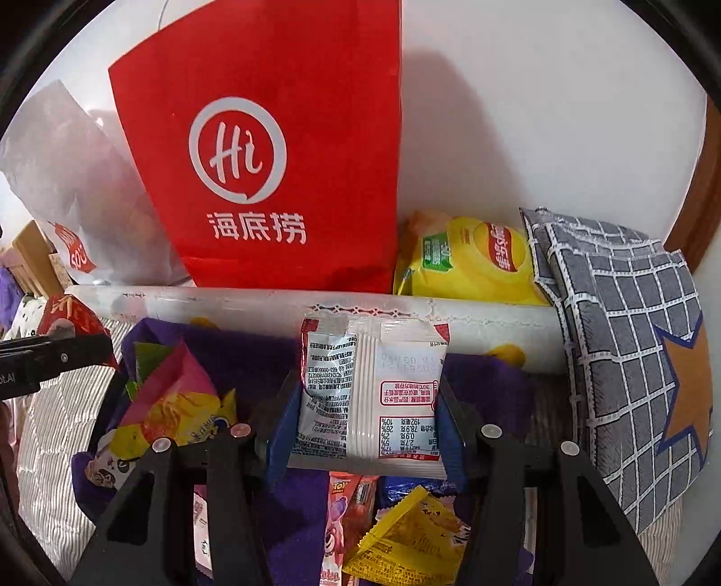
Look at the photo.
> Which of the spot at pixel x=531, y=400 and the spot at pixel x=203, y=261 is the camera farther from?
spot at pixel x=203, y=261
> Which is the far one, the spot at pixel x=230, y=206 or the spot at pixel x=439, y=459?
spot at pixel x=230, y=206
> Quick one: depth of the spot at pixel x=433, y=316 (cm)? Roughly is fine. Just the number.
19
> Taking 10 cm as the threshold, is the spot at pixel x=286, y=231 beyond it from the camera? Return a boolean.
true
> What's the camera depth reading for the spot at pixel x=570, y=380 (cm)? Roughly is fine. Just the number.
17
